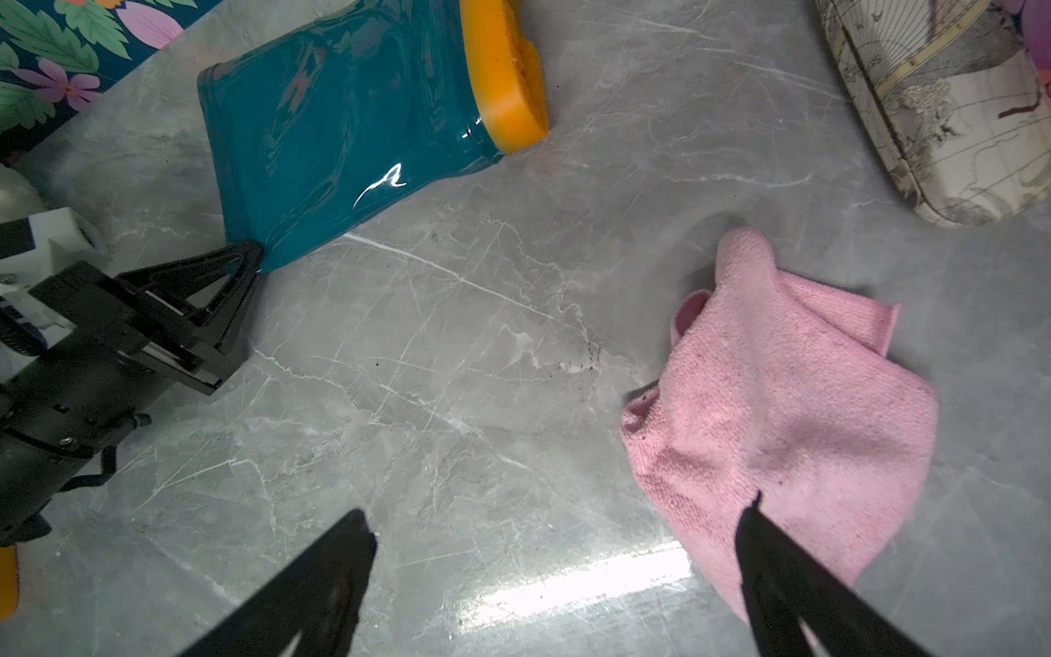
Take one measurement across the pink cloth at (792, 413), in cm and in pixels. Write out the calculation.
Actual size ~ 16.9 cm
Edges: (705, 575), (856, 296)
Size in the image = sqrt((856 - 705)**2 + (575 - 296)**2) = 317 px
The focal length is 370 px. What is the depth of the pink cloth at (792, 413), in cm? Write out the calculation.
Depth = focal length * actual size / size in the image = 370 * 16.9 / 317 = 19.7 cm
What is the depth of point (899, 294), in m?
0.207
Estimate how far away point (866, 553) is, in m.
0.199
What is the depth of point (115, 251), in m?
0.369
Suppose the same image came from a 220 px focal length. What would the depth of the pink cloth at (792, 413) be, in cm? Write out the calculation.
Depth = focal length * actual size / size in the image = 220 * 16.9 / 317 = 11.7 cm
